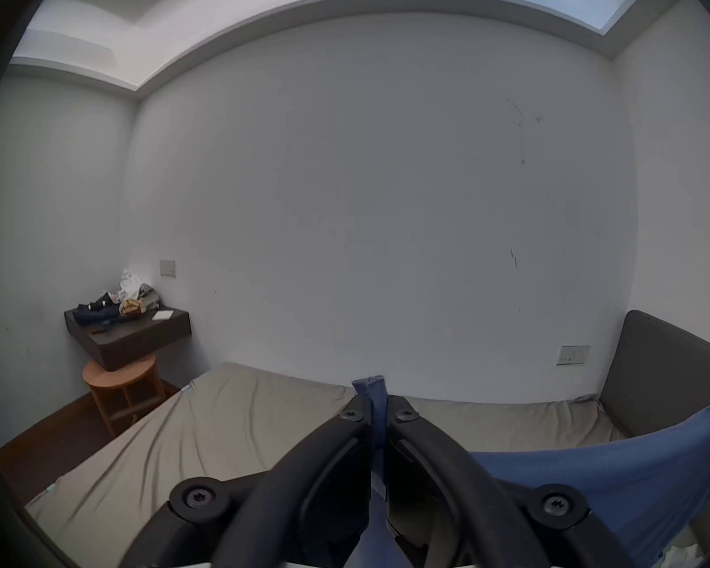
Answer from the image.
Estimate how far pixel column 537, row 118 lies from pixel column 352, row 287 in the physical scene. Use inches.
~43.4 in
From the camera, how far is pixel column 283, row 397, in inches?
~40.0 in
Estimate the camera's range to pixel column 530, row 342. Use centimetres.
~87.9 cm
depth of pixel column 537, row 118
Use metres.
~0.718 m
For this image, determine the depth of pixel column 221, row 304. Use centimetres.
~123.7 cm
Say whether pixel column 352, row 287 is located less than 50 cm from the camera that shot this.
no
